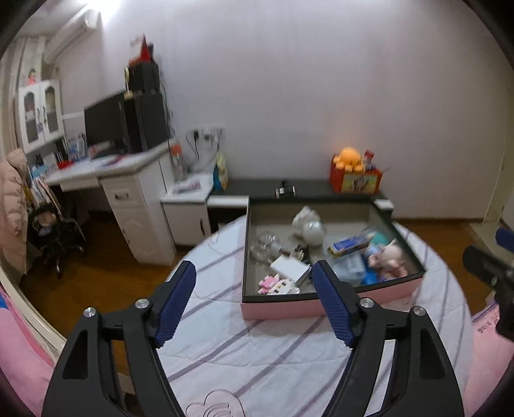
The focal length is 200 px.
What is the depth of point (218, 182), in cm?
124.6
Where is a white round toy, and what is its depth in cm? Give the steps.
Position in the image: (310, 231)
Endpoints: (313, 221), (313, 246)
Span in pixels = 246 - 221 = 25 px
True span ≈ 4.4 cm
Distance = focal length * true span / span in pixels = 200 * 4.4 / 25 = 35.2 cm
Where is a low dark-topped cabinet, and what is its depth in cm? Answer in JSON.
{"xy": [305, 188], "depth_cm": 126.4}
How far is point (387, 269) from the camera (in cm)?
25.0
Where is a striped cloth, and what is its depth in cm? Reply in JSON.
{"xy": [257, 353], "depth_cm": 19.5}
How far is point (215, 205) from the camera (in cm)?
113.3
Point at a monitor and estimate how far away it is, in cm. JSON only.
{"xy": [106, 128], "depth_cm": 108.9}
